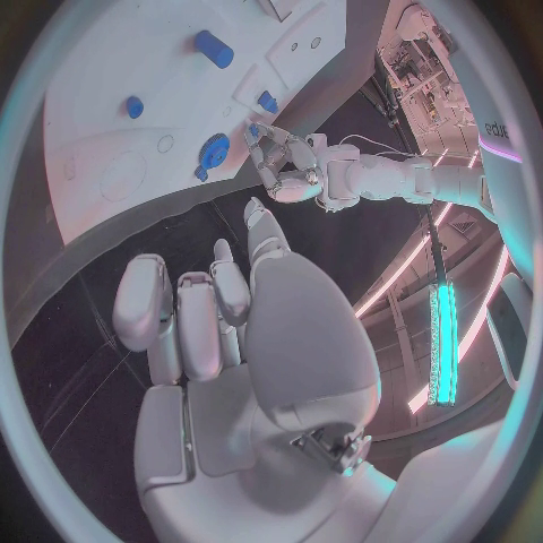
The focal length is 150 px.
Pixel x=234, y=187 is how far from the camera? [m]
About 0.467 m
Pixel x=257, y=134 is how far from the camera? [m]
About 0.243 m
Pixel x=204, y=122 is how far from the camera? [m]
About 0.168 m
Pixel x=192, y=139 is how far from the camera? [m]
About 0.179 m
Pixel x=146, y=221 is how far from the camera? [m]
About 0.228 m
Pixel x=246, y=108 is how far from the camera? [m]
About 0.199 m
